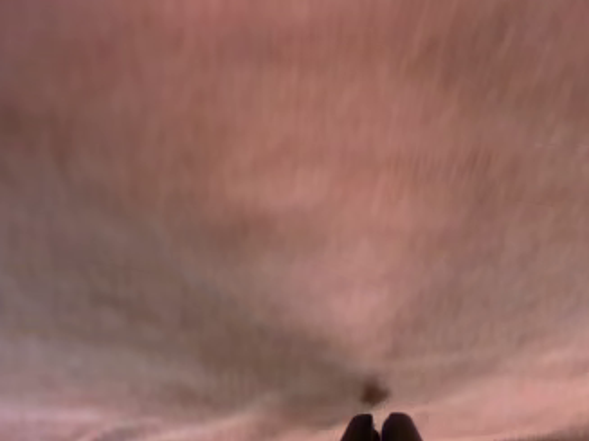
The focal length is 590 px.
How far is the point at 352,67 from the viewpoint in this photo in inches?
2.44

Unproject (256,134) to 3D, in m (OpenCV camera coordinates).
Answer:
(-0.004, -0.010, 0.068)

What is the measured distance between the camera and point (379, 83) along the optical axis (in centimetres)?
6.3

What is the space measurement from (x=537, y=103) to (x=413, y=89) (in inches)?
0.58

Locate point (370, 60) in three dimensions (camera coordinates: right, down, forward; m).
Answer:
(0.008, -0.017, 0.061)

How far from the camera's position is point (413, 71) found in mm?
62

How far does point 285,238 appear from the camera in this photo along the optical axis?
0.080 m

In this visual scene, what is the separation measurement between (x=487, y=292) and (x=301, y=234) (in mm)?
32

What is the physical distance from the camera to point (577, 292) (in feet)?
0.289

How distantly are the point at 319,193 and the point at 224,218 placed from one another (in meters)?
0.013

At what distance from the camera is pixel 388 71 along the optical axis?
0.062 m

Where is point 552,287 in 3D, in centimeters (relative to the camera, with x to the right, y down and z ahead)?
(4.1, 1.1, 8.8)

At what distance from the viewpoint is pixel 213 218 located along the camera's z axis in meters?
0.078

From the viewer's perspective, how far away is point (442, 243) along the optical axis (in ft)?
0.265

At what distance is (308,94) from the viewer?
0.211 ft
